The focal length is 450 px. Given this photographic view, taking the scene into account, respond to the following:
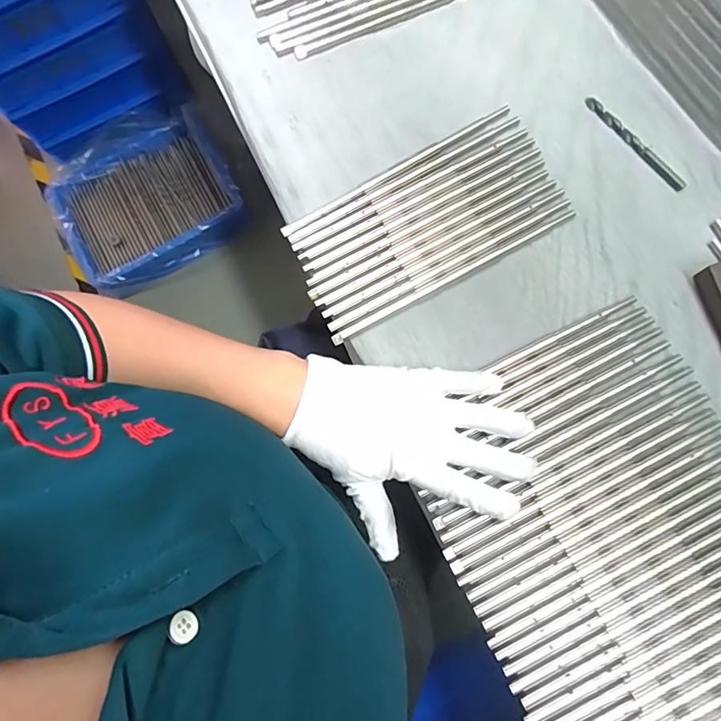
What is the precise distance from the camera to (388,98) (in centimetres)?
38.5

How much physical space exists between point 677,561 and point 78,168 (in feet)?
4.530

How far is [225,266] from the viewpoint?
3.880ft

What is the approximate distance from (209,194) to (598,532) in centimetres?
110.9

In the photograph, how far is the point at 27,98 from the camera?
103.5 cm

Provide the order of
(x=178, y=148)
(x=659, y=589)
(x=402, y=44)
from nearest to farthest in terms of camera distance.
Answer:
(x=659, y=589)
(x=402, y=44)
(x=178, y=148)

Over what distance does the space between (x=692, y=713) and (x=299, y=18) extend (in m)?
0.596

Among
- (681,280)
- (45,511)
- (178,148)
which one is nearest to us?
(45,511)

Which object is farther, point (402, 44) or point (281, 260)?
point (281, 260)

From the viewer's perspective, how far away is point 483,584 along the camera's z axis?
0.304 meters

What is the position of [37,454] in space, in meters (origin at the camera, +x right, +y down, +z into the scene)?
(-0.132, 0.039, 0.185)

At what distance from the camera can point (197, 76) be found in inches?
55.90

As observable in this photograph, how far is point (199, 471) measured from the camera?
0.682 feet

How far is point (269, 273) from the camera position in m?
1.221

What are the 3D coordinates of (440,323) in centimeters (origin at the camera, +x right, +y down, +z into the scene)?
(6.1, -2.8, 34.8)

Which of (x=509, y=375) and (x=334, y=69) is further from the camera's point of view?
(x=334, y=69)

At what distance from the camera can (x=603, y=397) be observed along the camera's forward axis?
0.325 metres

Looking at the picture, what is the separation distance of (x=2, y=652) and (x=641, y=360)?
37.4 cm

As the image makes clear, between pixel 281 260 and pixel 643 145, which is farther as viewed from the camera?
pixel 281 260

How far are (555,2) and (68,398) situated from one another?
49.1 centimetres

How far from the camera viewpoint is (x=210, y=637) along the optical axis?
0.173 m

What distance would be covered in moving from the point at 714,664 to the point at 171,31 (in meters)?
1.743

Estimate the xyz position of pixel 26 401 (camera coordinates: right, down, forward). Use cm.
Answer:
(-14.8, 1.8, 20.2)
